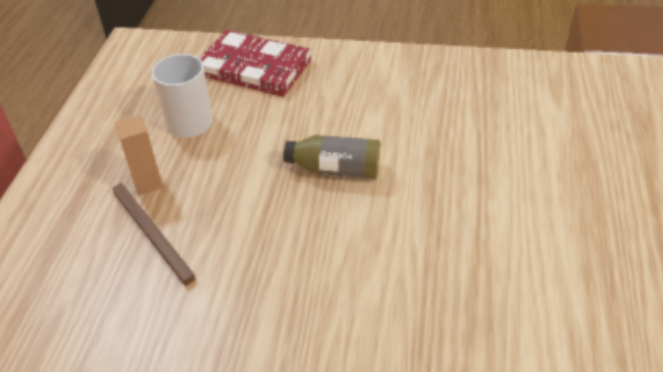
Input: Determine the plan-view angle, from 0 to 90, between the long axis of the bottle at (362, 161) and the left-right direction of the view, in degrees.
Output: 9 deg
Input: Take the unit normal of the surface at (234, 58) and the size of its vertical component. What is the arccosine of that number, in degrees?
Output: 0 deg
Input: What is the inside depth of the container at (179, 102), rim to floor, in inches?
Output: 3.7 inches
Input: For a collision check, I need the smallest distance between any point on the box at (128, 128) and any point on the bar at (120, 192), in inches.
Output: 0.3 inches
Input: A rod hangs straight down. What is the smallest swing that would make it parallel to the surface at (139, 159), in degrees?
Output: 0 deg
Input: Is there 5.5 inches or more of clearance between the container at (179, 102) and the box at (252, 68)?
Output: no
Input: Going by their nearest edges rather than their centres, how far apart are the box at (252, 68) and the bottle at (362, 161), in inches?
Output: 5.1 inches
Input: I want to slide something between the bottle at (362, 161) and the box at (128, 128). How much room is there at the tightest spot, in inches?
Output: 6.4 inches
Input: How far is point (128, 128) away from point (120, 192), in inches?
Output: 3.8 inches
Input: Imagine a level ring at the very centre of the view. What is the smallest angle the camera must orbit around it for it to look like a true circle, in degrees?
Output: 44 deg
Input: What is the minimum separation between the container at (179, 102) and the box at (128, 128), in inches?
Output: 2.7 inches
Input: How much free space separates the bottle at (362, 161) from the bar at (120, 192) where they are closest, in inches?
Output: 7.2 inches
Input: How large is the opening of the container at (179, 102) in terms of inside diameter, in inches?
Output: 2.6 inches
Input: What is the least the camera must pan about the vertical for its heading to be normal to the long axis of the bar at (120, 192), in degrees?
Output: 52 deg
